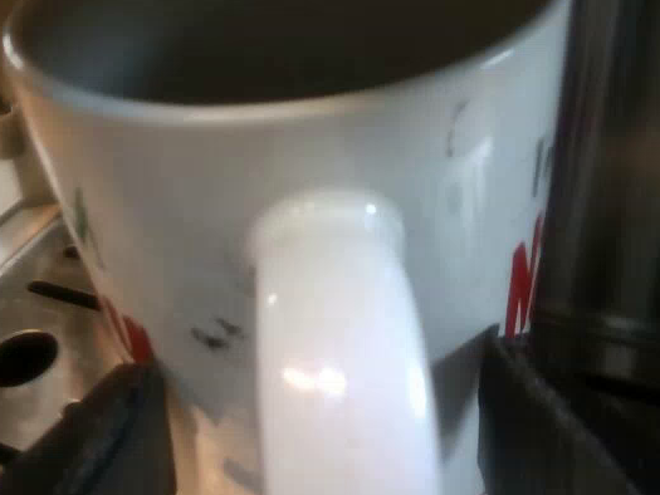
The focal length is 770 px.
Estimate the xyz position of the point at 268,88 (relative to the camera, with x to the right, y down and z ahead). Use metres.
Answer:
(-0.014, -0.036, 0.174)

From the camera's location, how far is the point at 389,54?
6.61 inches

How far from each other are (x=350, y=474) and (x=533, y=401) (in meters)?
0.035

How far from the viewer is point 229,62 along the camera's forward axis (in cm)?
16.9

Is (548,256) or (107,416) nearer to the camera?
(107,416)

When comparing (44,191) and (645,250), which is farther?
(44,191)

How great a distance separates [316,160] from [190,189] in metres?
0.016

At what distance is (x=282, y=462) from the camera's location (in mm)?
77

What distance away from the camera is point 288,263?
0.092 metres

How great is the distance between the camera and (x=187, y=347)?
0.380ft

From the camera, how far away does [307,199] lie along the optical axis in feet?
0.314

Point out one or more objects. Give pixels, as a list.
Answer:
- espresso machine [638,150]

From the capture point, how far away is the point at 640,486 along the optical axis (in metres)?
0.078

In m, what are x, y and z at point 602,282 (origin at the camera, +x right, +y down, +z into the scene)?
(0.065, 0.008, 0.185)

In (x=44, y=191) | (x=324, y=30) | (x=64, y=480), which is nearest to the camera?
(x=64, y=480)

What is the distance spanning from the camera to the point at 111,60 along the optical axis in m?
0.151

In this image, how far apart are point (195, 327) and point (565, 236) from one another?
0.337 ft
